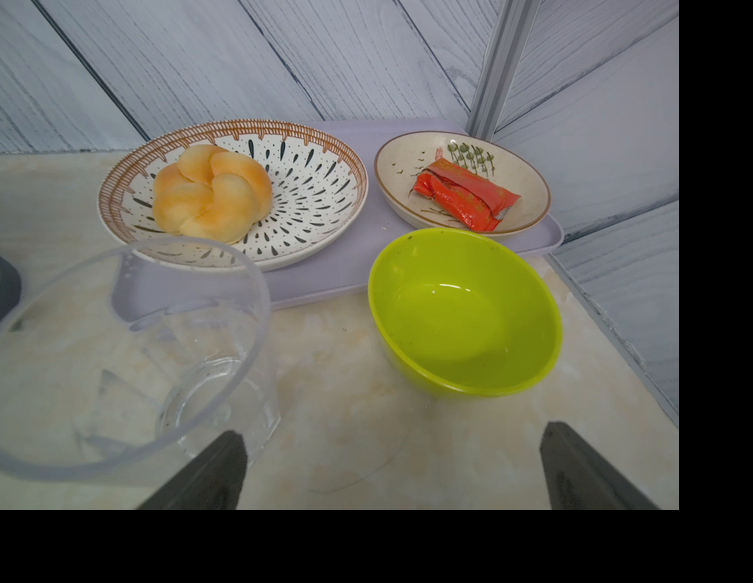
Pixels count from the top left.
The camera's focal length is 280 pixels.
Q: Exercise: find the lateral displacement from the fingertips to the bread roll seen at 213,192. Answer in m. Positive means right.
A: -0.130
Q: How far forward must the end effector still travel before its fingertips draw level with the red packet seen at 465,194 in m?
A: 0.215
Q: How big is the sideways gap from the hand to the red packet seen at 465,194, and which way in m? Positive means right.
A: 0.080
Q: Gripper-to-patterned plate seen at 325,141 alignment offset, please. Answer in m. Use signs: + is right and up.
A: [-0.058, 0.069]
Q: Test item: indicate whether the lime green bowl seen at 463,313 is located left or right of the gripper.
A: right
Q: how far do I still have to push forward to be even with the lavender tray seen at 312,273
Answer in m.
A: 0.133
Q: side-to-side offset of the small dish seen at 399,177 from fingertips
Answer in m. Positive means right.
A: 0.019
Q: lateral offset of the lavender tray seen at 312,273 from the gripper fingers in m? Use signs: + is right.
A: -0.054
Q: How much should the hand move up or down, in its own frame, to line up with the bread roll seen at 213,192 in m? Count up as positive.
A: 0.042
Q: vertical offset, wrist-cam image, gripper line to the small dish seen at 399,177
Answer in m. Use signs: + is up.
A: 0.035
